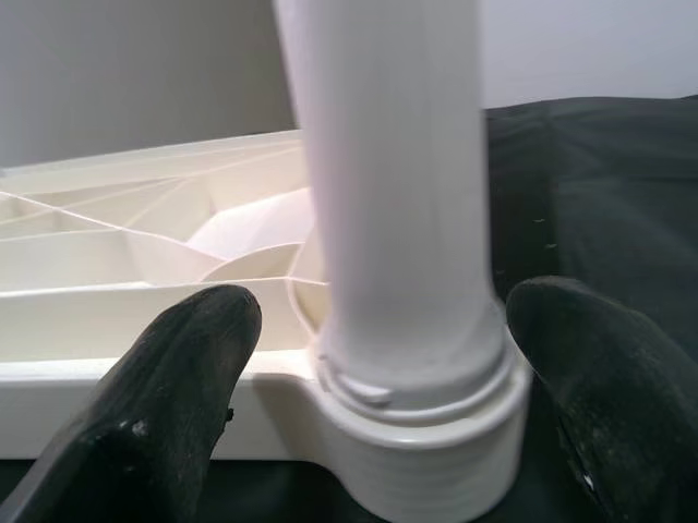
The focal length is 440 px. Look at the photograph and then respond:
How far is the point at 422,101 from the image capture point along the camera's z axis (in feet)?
0.264

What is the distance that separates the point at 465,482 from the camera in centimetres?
10.6

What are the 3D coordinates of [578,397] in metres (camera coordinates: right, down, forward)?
(0.039, 0.024, 0.074)

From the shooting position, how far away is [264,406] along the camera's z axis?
12.7 centimetres

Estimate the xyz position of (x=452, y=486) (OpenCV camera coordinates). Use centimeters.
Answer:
(2.5, 5.5, 10.5)

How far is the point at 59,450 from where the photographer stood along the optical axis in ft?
0.184

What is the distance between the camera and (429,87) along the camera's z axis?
0.080 metres

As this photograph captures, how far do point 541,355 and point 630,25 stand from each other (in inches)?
17.59

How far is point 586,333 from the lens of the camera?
7.2 cm

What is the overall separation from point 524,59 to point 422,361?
427 millimetres

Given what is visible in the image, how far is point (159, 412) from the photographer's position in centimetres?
6.1

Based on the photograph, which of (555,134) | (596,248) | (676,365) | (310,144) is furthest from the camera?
(555,134)

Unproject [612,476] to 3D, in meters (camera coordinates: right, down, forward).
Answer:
(0.040, 0.033, 0.066)

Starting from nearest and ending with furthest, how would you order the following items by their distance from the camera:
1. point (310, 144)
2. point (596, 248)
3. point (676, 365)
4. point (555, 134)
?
1. point (676, 365)
2. point (310, 144)
3. point (596, 248)
4. point (555, 134)

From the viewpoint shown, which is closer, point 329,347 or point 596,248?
point 329,347

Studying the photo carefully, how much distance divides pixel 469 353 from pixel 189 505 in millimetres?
63

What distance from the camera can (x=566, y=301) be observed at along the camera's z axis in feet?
0.258

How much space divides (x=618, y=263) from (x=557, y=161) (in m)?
0.172

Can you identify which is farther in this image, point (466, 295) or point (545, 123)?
point (545, 123)

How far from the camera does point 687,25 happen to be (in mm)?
388

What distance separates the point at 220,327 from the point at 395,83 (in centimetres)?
5.4

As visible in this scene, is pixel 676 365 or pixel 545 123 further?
pixel 545 123

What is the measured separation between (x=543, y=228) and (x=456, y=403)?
0.628 ft
